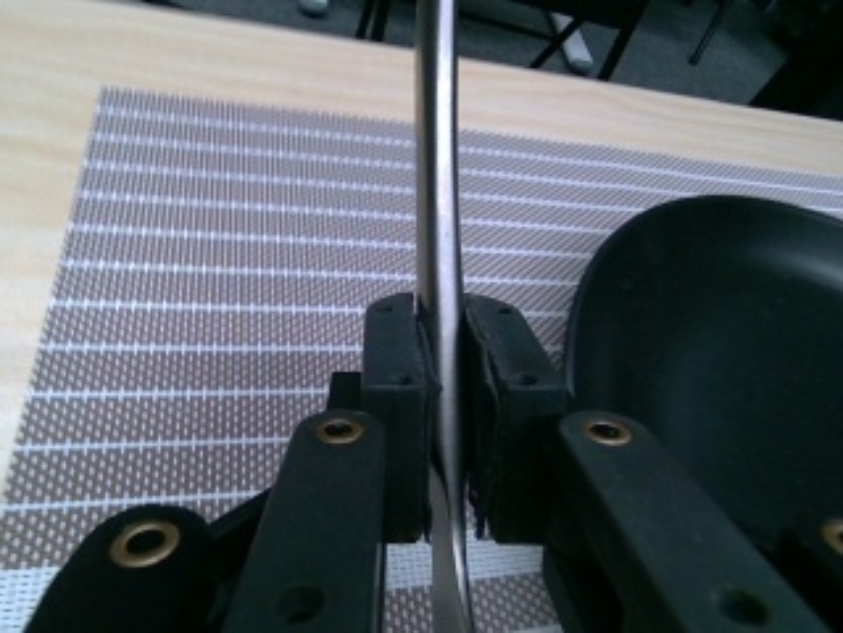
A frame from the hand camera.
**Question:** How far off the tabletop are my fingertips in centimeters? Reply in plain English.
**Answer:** The fingertips are 3.8cm off the tabletop.

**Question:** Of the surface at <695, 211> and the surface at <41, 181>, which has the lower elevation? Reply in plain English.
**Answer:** Of the surface at <695, 211> and the surface at <41, 181>, the surface at <41, 181> is lower.

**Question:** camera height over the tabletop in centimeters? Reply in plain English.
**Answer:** The lens's height over the tabletop is 13.1cm.

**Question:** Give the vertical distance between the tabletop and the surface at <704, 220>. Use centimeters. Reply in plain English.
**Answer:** Measured up from the tabletop, the surface at <704, 220> is at 1.8cm.

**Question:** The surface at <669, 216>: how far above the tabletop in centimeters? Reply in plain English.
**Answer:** Relative to the tabletop, the height of the surface at <669, 216> is 2.1cm.

